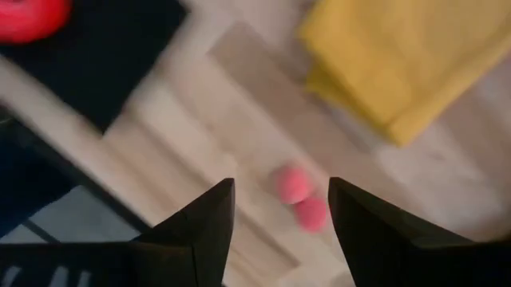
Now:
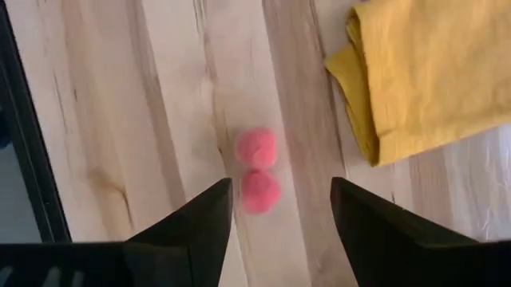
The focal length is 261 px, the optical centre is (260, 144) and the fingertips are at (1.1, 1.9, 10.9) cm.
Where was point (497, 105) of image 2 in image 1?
out of view
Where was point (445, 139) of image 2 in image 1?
[466, 83]
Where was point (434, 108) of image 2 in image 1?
[438, 65]
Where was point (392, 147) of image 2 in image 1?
[406, 128]
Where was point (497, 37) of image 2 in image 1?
out of view
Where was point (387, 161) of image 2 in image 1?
[408, 140]
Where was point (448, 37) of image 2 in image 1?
out of view
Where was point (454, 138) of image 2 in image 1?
[476, 77]
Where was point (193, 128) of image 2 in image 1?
[241, 189]
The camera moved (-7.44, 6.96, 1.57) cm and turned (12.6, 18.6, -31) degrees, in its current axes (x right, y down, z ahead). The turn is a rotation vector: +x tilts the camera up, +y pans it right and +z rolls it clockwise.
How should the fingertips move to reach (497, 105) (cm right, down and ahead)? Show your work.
In image 1: out of view, so can't triangulate
Estimated depth ~ 20.4 cm
Right of the camera ~ 18.8 cm
Down from the camera ~ -3.1 cm
Offset = (right, down, depth) - fingertips = (18.8, -3.1, 20.4) - (1.1, 1.9, 10.9) = (17.7, -5.0, 9.5) cm
Between the fingers? no
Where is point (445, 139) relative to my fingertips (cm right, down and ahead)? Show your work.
In image 1: (466, 83)
Lens distortion: small
With the camera's turn undone = (466, 83) rotated by (-12.6, -18.6, 31) degrees = (346, 220)
Shift in x = 346 - 445 = -99 px
Pixels from centre = 346 - 260 = 86 px
Depth = (focal length * move right - pixels from centre * move ahead) / shift = (261 * (-7.44) - 86 * 1.57) / (-99) = (-1941.84 - 135.02) / (-99) = -2076.86 / (-99) = 21.0 cm
Right of the camera = (x - centre x) * depth / focal length = (445 - 260) * 21.0 / 261 = 14.9 cm
Down from the camera = (y - centre y) * depth / focal length = (139 - 144) * 21.0 / 261 = -0.4 cm
Offset = (right, down, depth) - fingertips = (14.9, -0.4, 21.0) - (1.1, 1.9, 10.9) = (13.8, -2.3, 10.1) cm
Between the fingers? no
